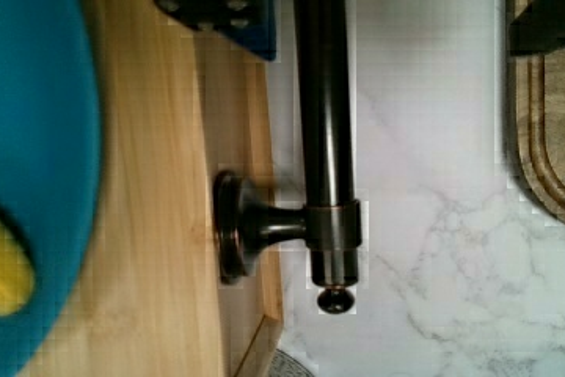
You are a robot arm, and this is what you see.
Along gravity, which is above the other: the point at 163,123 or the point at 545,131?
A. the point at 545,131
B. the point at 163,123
B.
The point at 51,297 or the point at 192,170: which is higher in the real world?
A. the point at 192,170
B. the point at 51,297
B.
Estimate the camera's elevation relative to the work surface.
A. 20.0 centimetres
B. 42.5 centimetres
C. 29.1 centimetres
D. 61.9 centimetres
C.
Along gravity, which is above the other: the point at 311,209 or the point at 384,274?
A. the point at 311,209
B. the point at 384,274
A.
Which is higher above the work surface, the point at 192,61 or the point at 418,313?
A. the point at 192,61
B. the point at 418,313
A.
